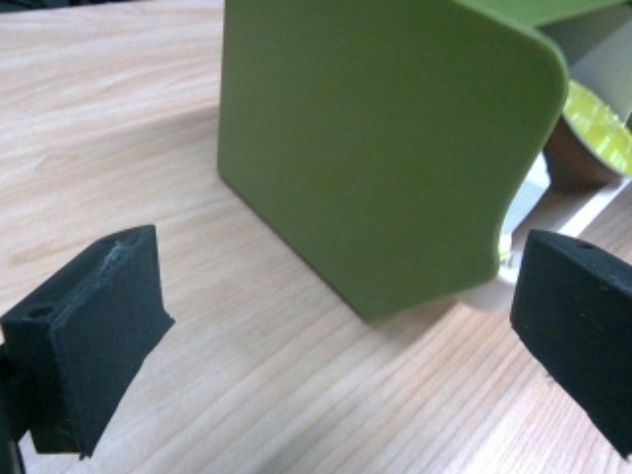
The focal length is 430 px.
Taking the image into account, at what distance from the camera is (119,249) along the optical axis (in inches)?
3.21

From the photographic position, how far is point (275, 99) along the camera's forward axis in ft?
0.578

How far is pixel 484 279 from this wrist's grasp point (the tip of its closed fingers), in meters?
0.052

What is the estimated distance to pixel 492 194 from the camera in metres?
0.122

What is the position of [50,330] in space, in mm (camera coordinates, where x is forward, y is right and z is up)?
(59, -38, -13)

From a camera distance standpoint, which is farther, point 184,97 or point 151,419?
point 184,97

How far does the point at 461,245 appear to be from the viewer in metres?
0.136

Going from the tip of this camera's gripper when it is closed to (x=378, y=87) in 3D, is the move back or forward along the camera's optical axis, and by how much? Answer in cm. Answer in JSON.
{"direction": "forward", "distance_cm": 2.3}

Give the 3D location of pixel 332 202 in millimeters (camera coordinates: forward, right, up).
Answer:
(174, 7, 14)

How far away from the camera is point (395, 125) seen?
138 mm

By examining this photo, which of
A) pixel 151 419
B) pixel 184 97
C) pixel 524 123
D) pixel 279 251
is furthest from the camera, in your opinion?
pixel 184 97

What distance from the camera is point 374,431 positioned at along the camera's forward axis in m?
0.160

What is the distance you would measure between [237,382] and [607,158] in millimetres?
170

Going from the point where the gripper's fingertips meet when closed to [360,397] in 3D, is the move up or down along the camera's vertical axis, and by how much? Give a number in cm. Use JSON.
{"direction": "down", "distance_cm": 5.5}

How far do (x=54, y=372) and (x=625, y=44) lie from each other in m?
0.244

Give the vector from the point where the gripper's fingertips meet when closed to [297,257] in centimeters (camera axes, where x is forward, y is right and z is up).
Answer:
(9.7, -1.4, -0.3)

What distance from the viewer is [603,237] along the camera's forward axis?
0.274 m

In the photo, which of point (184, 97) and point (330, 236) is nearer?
point (330, 236)

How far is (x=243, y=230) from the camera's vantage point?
0.708 feet

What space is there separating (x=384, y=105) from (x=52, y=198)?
16.8cm

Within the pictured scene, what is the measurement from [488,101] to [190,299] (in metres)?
0.136

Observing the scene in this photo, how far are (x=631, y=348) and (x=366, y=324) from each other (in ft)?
0.425

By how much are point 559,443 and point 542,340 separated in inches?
4.72

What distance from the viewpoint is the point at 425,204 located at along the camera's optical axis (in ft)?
0.461

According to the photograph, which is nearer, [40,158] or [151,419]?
[151,419]

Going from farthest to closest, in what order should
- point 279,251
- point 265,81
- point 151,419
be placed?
point 279,251 > point 265,81 > point 151,419

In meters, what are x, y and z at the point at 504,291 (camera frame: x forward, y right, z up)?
(0.142, 0.061, -0.018)
